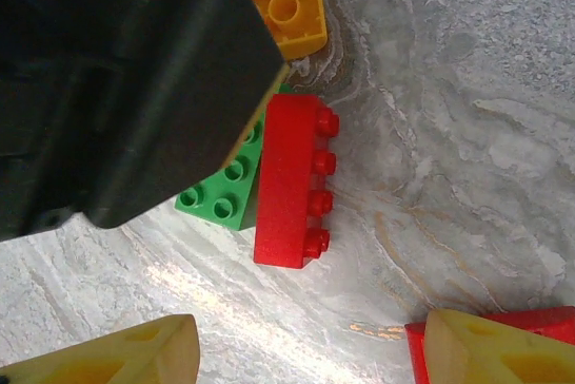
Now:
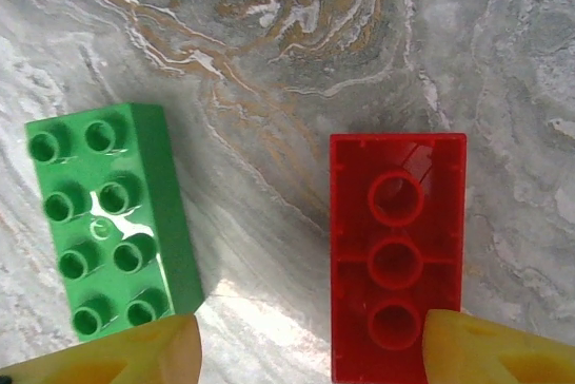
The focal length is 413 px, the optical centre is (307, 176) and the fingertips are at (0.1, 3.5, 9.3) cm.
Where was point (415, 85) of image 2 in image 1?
[378, 96]
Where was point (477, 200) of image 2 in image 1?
[435, 165]
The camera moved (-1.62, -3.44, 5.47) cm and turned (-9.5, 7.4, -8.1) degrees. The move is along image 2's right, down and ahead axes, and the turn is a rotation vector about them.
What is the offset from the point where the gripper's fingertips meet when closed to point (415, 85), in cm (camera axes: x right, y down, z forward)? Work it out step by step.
Same point in image 1: (378, 96)
Lens distortion: small
With the camera's turn undone = (378, 96) rotated by (9.5, -7.4, 8.1) degrees = (342, 32)
Shift in x = 342 − 415 = -73 px
Pixels from centre = 342 − 307 = 35 px
Depth = (focal length × move right − pixels from centre × move ahead) ÷ shift = (413 × (-1.62) − 35 × 5.47) ÷ (-73) = (-669.06 − 191.45) ÷ (-73) = -860.51 ÷ (-73) = 11.8 cm
Right of the camera = (x − centre x) × depth ÷ focal length = (415 − 307) × 11.8 ÷ 413 = 3.1 cm
Down from the camera = (y − centre y) × depth ÷ focal length = (85 − 176) × 11.8 ÷ 413 = -2.6 cm
Offset = (right, down, depth) − fingertips = (3.1, -2.6, 11.8) − (0.1, 3.5, 9.3) = (3.0, -6.1, 2.5) cm
Is that point where the fingertips would close? no
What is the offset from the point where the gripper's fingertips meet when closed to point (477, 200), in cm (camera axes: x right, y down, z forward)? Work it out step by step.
Same point in image 1: (435, 165)
Lens distortion: small
With the camera's turn undone = (435, 165) rotated by (9.5, -7.4, 8.1) degrees = (385, 111)
Shift in x = 385 − 477 = -92 px
Pixels from centre = 385 − 307 = 78 px
Depth = (focal length × move right − pixels from centre × move ahead) ÷ shift = (413 × (-1.62) − 78 × 5.47) ÷ (-92) = (-669.06 − 426.66) ÷ (-92) = -1095.72 ÷ (-92) = 11.9 cm
Right of the camera = (x − centre x) × depth ÷ focal length = (477 − 307) × 11.9 ÷ 413 = 4.9 cm
Down from the camera = (y − centre y) × depth ÷ focal length = (200 − 176) × 11.9 ÷ 413 = 0.7 cm
Offset = (right, down, depth) − fingertips = (4.9, 0.7, 11.9) − (0.1, 3.5, 9.3) = (4.8, -2.8, 2.6) cm
Is that point where the fingertips would close? no
